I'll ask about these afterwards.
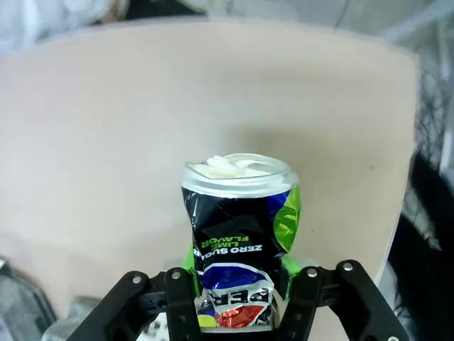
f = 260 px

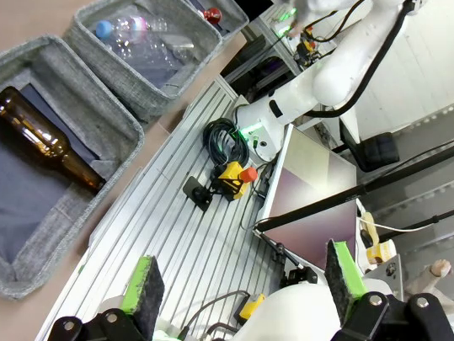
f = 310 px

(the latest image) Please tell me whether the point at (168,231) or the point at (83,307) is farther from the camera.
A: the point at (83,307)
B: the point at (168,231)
B
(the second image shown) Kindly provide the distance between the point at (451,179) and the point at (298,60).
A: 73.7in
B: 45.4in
A
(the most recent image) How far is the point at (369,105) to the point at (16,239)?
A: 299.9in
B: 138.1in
B
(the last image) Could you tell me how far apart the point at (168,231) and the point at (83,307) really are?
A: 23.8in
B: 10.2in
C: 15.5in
B
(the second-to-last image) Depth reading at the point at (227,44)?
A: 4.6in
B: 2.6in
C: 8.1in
C
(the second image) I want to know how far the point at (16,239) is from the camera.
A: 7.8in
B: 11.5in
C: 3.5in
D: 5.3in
B
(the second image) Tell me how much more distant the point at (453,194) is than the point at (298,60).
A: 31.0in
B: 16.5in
B
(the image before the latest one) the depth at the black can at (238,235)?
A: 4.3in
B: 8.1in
A
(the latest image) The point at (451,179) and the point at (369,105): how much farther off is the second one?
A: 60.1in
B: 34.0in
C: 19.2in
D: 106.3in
B
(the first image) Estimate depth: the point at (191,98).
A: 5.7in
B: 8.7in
B
